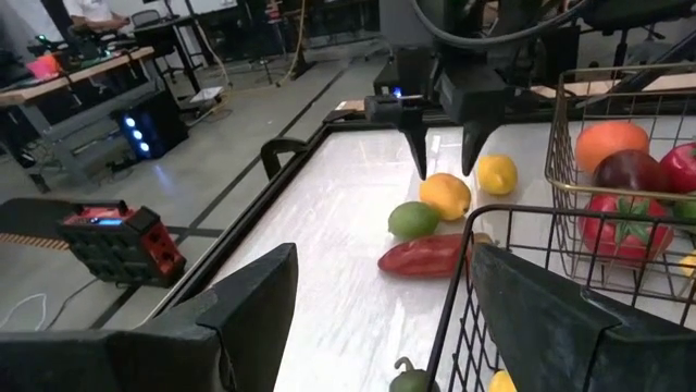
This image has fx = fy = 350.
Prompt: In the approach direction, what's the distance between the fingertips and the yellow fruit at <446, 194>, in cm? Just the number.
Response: 30.8

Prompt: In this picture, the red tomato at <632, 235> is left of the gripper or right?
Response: right

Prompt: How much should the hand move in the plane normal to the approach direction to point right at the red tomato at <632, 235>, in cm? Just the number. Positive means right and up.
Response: (22.8, -7.5)

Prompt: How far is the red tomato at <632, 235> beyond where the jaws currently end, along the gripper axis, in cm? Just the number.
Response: 17.3

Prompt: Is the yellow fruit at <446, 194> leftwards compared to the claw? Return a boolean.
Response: false

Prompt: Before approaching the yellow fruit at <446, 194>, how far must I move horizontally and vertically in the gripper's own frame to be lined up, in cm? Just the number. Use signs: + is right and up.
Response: (10.4, -8.5)

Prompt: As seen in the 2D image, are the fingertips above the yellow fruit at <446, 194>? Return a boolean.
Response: false

